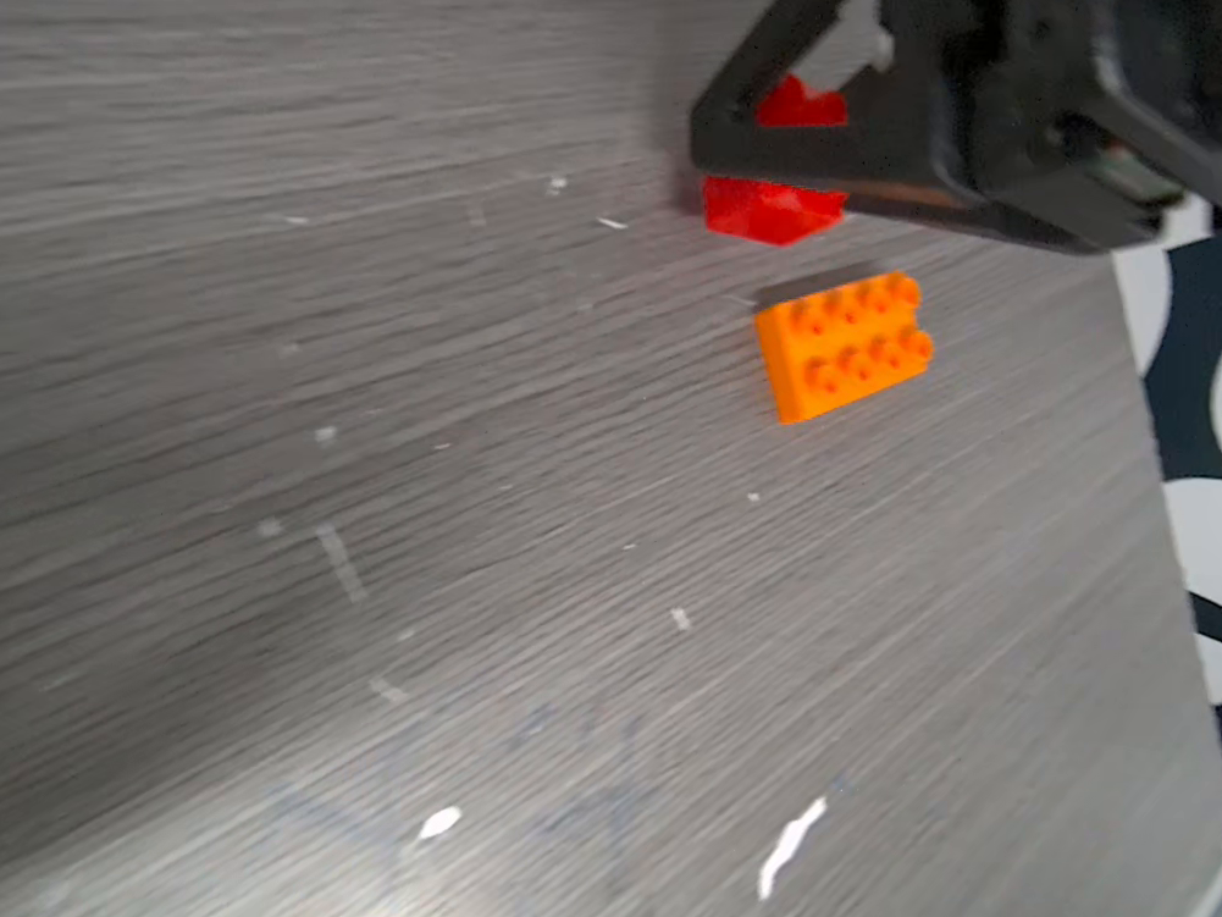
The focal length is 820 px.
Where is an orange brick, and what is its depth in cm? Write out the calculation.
Position in the image: (844, 344)
Opposite edges: (831, 289), (862, 397)
Size in pixels = √((862 − 831)² + (397 − 289)²) = 112 px
Actual size ≈ 3.1 cm
Distance from the camera = focal length × actual size / size in pixels = 820 × 3.1 / 112 = 22.7 cm
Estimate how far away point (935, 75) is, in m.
0.127
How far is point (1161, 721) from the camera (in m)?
0.362
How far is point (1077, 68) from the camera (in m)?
0.114
